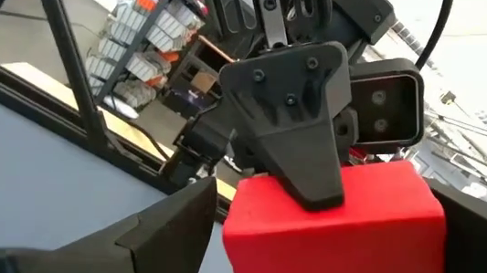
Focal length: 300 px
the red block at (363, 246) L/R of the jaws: right
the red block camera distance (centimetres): 8
